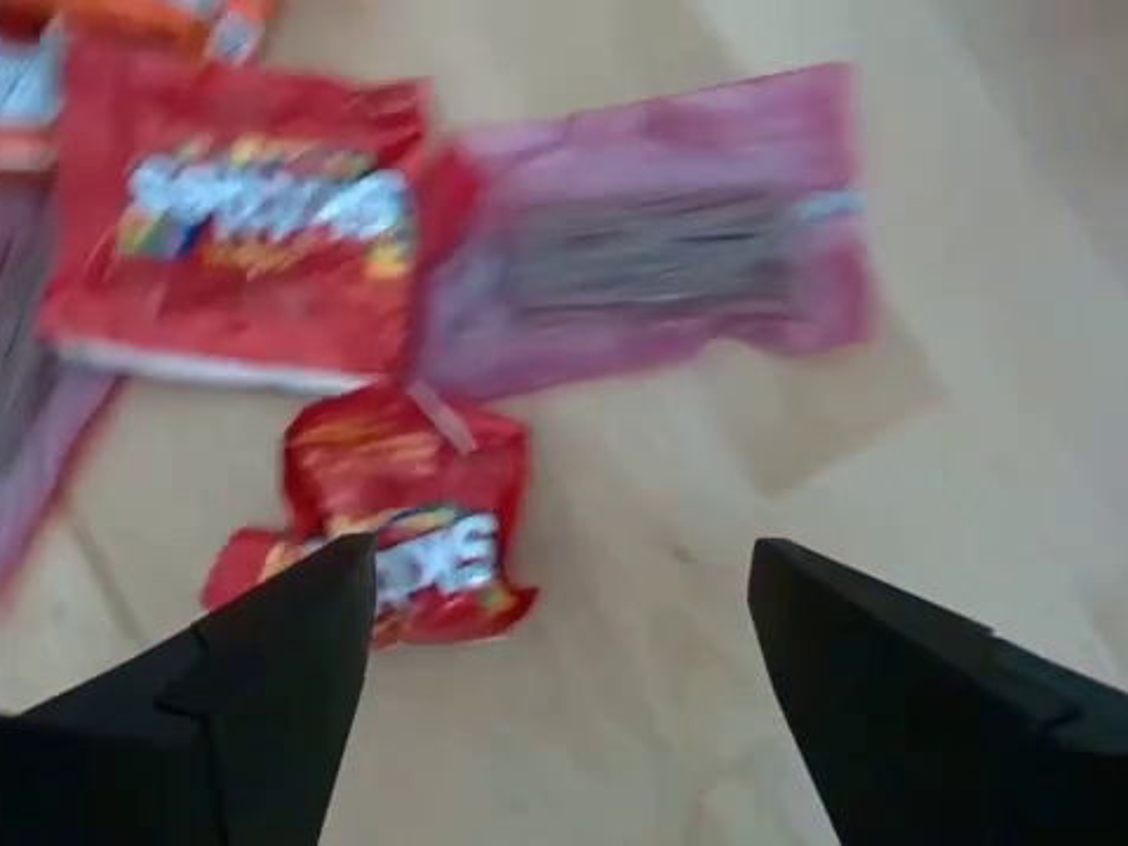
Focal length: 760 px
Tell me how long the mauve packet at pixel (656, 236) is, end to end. 97 mm.
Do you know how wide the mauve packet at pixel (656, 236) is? 63 mm.
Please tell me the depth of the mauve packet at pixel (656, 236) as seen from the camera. 173 mm.
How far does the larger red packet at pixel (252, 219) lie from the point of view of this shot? 169 mm.
